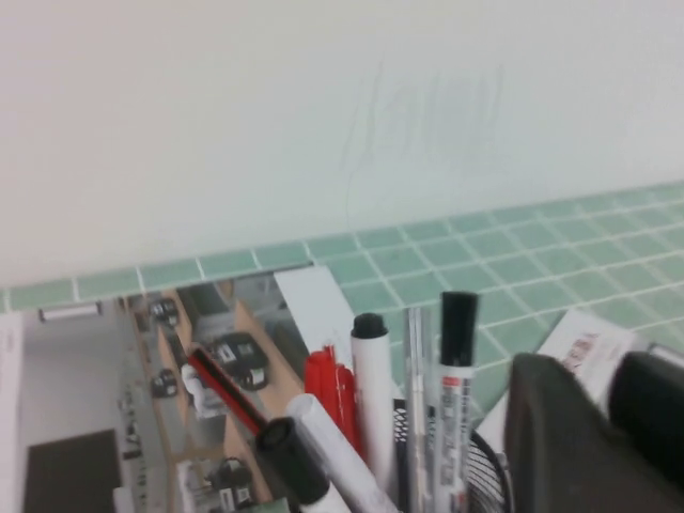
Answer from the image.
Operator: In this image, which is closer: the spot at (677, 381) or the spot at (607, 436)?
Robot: spot at (607, 436)
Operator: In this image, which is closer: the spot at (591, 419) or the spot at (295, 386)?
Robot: spot at (591, 419)
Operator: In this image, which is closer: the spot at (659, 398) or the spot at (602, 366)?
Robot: spot at (659, 398)
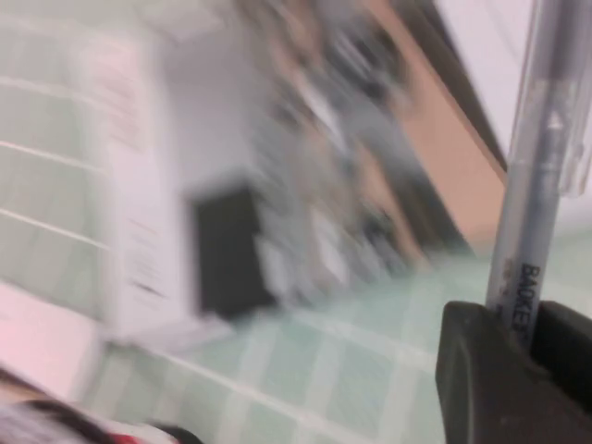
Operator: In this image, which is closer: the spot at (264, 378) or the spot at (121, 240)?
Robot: spot at (264, 378)
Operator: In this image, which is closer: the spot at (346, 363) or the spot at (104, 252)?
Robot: spot at (346, 363)
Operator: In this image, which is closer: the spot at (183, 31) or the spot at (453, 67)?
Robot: spot at (453, 67)
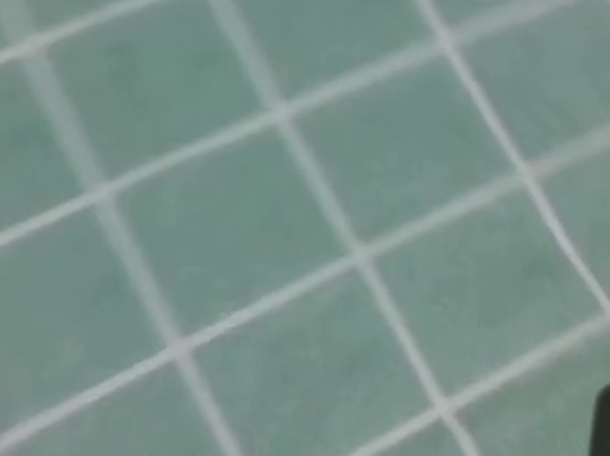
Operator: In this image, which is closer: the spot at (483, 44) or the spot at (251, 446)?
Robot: spot at (251, 446)
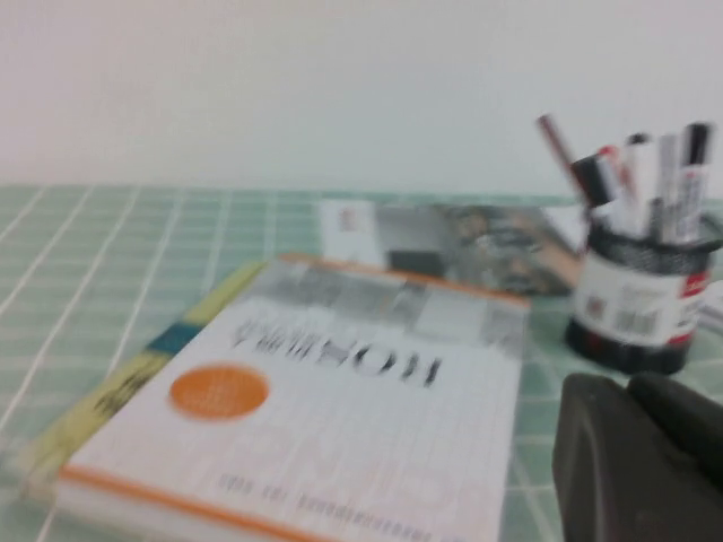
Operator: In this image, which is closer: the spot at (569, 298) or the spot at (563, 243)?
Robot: spot at (569, 298)
